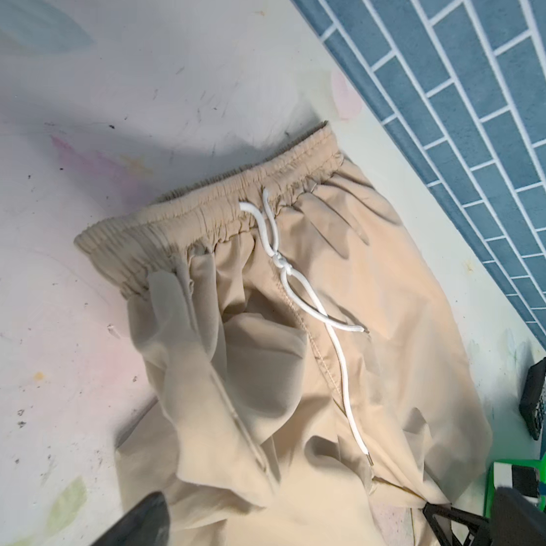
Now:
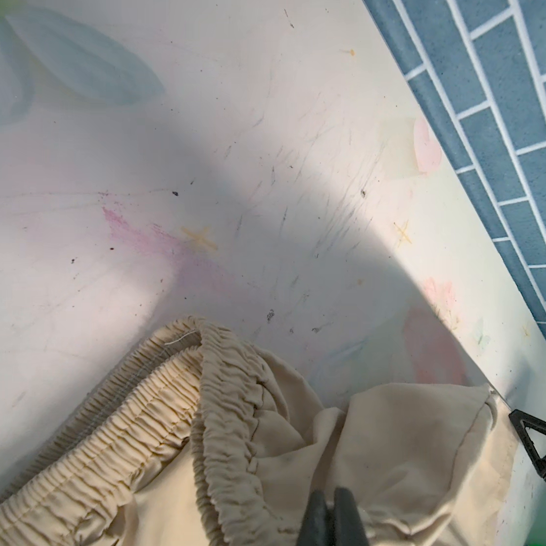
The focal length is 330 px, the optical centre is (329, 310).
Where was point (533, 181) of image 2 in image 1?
[446, 120]
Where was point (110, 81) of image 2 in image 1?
[45, 33]
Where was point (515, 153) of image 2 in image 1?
[425, 96]
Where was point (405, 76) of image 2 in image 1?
[320, 37]
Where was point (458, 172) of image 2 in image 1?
[383, 122]
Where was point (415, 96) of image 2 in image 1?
[332, 54]
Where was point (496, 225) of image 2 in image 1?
[426, 170]
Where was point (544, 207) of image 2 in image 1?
[461, 144]
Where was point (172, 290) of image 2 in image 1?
[118, 206]
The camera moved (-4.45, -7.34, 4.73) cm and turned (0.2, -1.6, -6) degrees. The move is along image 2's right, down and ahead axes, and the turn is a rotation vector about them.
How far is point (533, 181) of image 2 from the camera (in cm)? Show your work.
In image 1: (446, 120)
Lens distortion: small, but non-square pixels can throw off triangulation
Depth by eye ≈ 36.7 cm
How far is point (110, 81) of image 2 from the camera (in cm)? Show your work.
In image 1: (45, 33)
Lens distortion: small, but non-square pixels can throw off triangulation
Depth by eye ≈ 17.2 cm
